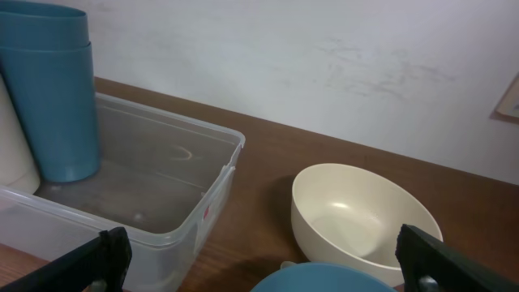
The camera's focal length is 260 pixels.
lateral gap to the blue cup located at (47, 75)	Left: 0.21 meters.
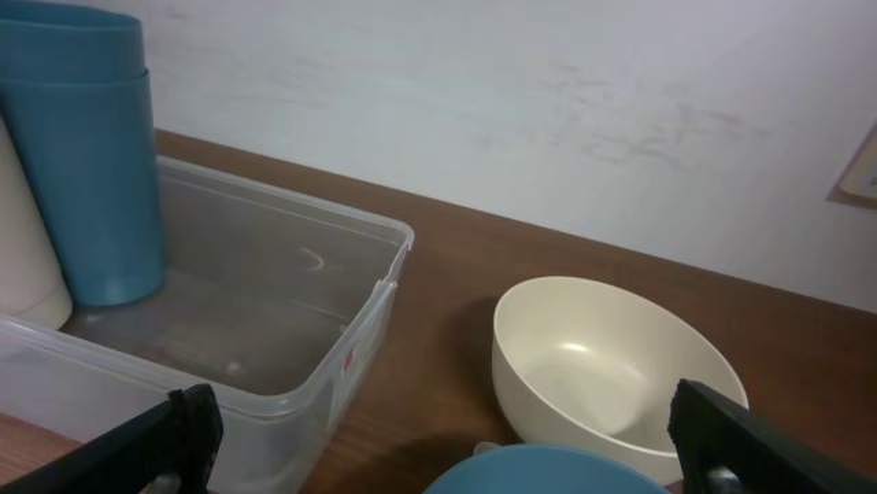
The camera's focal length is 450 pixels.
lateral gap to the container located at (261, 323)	Left: 0.14 meters.
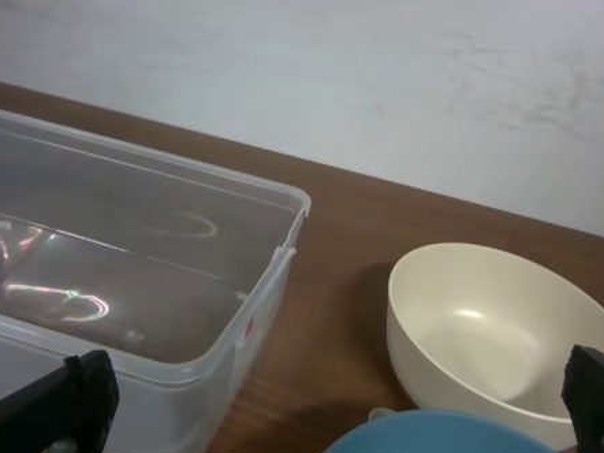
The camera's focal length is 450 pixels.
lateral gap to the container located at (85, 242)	Left: 0.22 meters.
